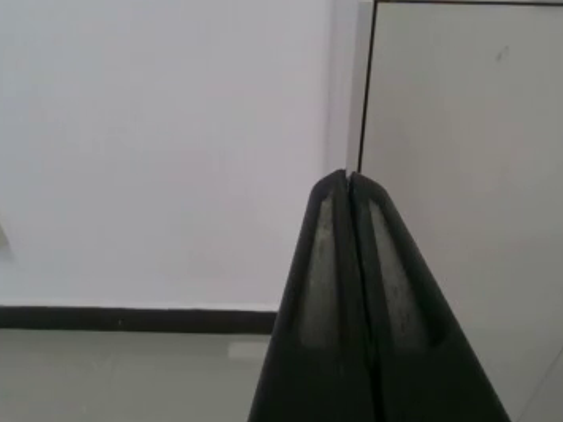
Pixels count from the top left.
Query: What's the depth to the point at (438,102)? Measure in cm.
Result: About 35.5cm
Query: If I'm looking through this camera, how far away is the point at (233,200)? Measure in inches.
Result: About 31.2in
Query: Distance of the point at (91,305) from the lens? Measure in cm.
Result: About 97.1cm
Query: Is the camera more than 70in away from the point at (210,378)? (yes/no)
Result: No
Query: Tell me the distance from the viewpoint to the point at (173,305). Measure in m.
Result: About 0.965m
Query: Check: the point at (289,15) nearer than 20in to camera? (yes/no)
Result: No
